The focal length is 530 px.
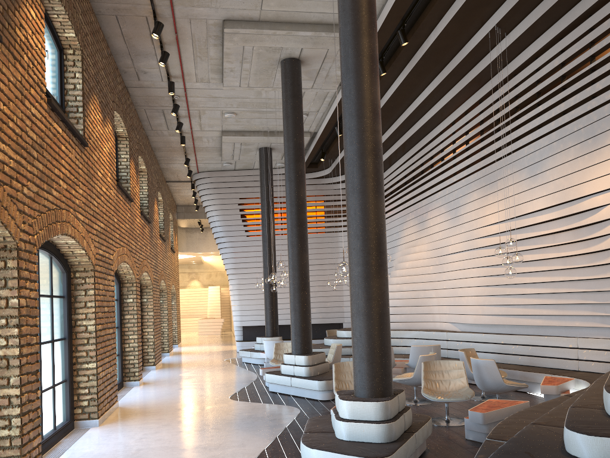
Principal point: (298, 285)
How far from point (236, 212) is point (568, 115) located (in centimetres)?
1200

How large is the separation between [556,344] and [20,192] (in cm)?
795

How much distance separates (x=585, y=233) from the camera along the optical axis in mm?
7232

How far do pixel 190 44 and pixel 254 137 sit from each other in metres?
4.80

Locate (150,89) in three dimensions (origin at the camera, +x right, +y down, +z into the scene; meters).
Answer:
(-3.07, -4.06, 10.88)

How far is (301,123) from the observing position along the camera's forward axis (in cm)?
944

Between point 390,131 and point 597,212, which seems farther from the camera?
point 390,131

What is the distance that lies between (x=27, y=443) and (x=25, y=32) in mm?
3846

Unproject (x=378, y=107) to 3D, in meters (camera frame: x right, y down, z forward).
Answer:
(0.76, -1.71, 5.04)

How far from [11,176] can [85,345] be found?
341cm

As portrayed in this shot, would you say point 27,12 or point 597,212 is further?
point 597,212

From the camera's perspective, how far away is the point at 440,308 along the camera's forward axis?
37.8ft

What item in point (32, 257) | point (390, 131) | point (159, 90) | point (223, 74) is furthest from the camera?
point (390, 131)

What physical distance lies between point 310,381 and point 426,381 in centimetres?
226

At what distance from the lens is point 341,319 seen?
1747 cm

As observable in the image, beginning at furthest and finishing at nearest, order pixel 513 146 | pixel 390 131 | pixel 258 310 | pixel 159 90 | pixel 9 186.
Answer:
pixel 258 310 → pixel 390 131 → pixel 159 90 → pixel 513 146 → pixel 9 186

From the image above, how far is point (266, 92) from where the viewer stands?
36.8 feet

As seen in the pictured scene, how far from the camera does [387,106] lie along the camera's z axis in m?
11.3

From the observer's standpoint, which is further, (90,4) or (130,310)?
(130,310)

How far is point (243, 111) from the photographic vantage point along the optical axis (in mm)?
12316

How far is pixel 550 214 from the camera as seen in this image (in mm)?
7740

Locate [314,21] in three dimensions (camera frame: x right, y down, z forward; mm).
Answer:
(257, -4263, 8486)

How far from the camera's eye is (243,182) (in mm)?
17632
